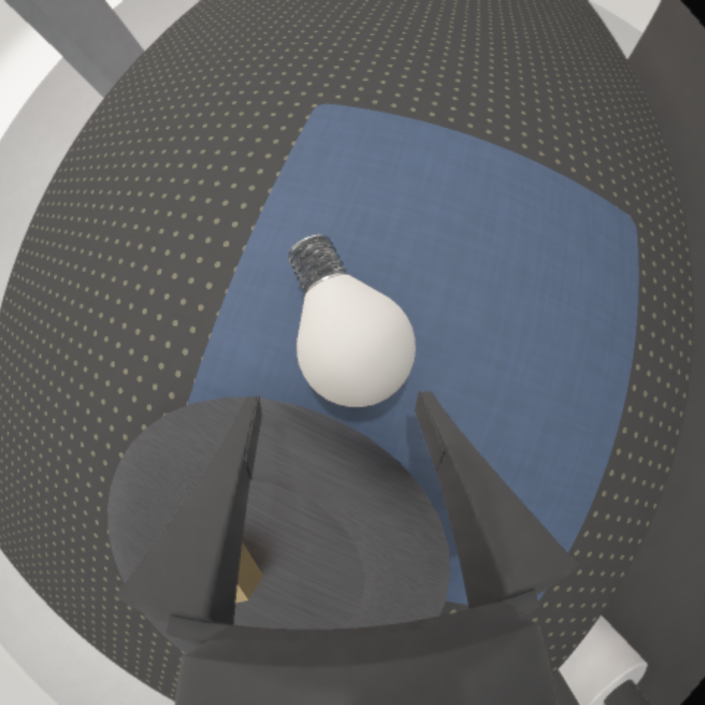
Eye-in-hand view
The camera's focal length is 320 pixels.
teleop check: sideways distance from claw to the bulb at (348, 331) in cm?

Right: 0.3 centimeters.

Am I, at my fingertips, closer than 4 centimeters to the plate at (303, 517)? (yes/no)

No.

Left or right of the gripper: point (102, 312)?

Left.

